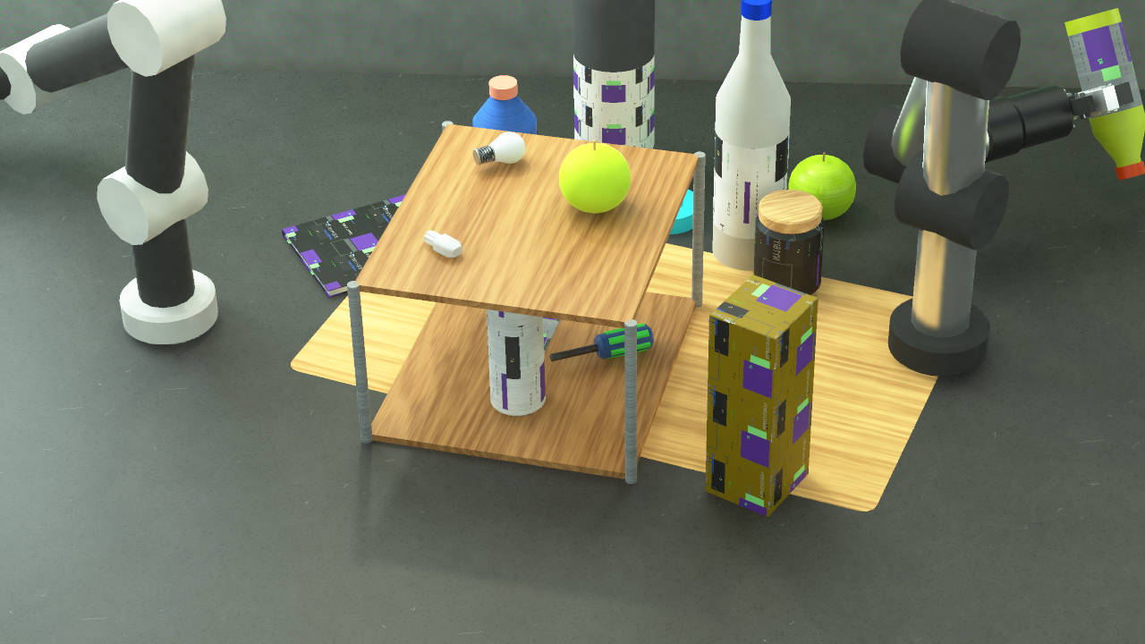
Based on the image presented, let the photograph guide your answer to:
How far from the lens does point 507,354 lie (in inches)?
85.53

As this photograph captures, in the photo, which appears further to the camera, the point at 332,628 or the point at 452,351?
the point at 452,351

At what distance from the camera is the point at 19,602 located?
2.03m

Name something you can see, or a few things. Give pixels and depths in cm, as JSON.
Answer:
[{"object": "box", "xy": [759, 394], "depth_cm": 203.1}]

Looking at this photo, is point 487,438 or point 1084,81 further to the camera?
point 1084,81

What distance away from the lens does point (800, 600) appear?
6.612 ft

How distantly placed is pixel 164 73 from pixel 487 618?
23.25 inches

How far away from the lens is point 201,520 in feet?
6.94

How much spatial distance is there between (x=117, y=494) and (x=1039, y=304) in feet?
3.11

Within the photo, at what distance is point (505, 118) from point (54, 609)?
74.0cm

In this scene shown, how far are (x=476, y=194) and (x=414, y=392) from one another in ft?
0.67

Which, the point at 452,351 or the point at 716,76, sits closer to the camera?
the point at 452,351

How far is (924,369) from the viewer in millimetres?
2268

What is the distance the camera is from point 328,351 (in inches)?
91.49

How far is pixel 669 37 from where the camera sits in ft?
9.03

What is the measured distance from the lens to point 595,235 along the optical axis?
216.0cm

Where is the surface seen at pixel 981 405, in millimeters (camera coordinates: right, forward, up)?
(396, 2235, -81)

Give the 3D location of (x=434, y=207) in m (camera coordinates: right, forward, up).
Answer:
(-0.132, 2.204, 0.110)
